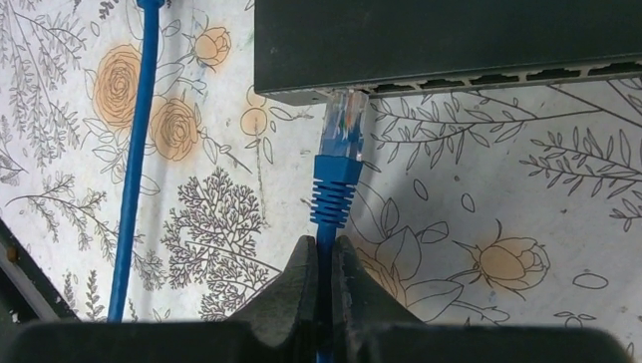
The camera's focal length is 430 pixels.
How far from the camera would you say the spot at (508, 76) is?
12.0 centimetres
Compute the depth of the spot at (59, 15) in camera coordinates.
22.9 centimetres
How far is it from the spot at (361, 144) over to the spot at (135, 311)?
14.0 centimetres
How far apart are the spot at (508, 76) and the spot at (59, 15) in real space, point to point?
22.6 centimetres
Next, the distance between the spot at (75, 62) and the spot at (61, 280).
11.4 centimetres
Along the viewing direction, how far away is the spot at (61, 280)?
22.6 centimetres
